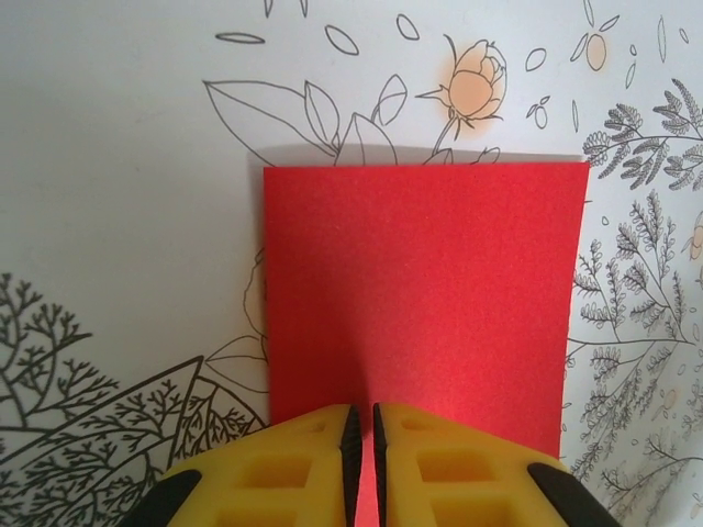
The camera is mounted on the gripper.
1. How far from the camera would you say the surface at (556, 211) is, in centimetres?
Roughly 11.7 cm.
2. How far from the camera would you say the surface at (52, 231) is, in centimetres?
Roughly 6.0 cm.
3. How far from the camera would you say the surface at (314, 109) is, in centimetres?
Roughly 7.8 cm.
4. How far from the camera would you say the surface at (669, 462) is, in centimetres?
Roughly 19.1 cm.
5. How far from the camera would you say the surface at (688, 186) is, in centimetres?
Roughly 15.6 cm.
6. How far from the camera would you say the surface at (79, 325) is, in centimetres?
Roughly 6.4 cm.
